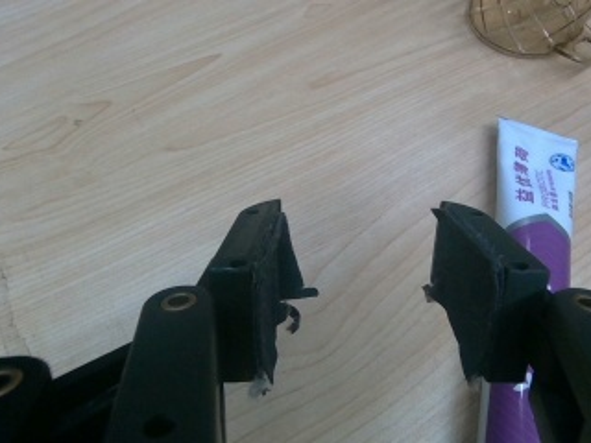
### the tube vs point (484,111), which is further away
point (484,111)

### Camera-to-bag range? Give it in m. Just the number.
not in the image

